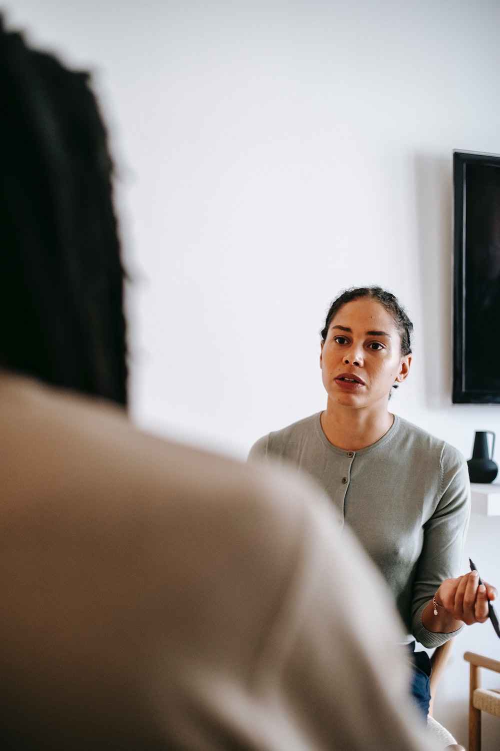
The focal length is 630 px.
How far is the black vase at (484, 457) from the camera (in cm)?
214.6
